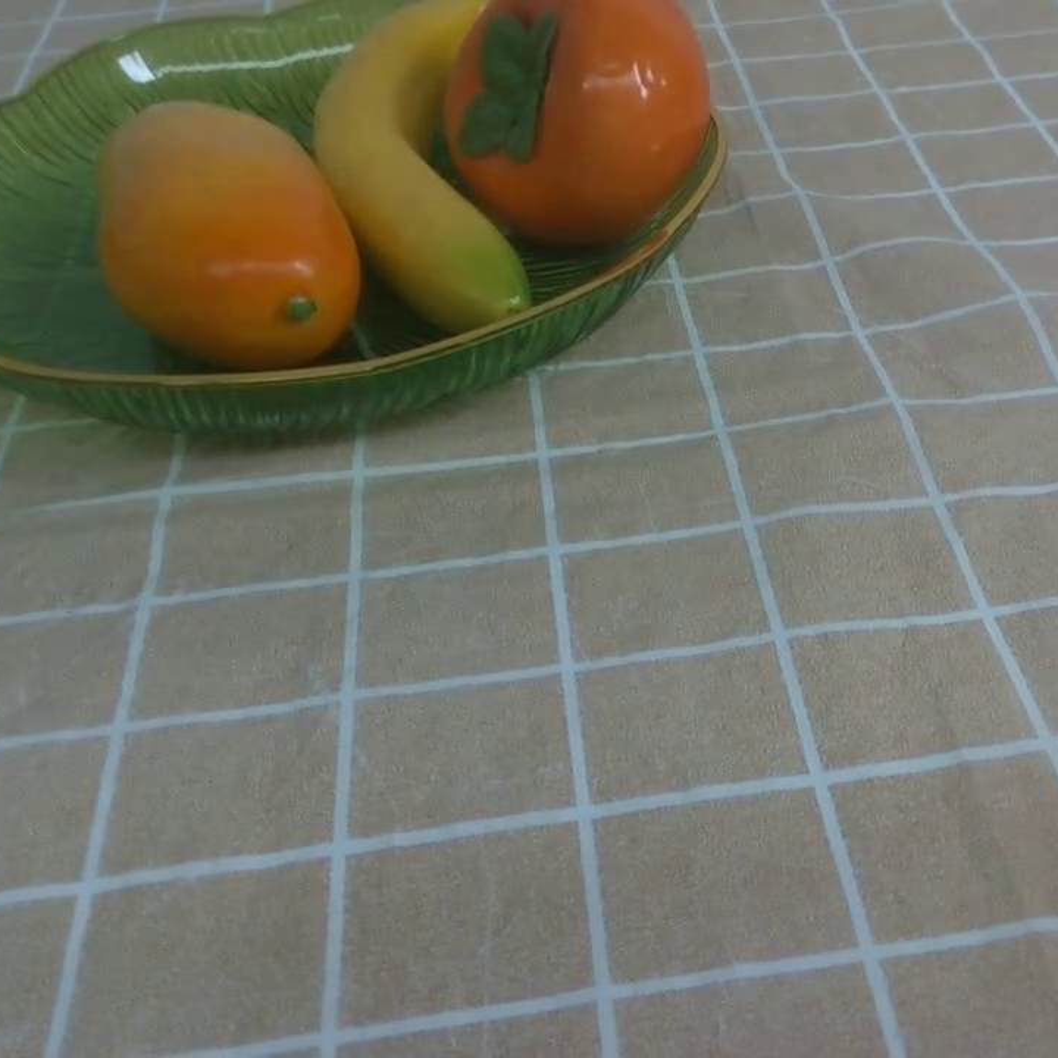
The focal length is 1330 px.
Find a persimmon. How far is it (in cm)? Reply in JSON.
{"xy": [576, 97], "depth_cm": 37.4}
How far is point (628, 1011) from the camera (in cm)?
23.4
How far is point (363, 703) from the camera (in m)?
0.290
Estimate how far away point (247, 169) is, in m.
0.354
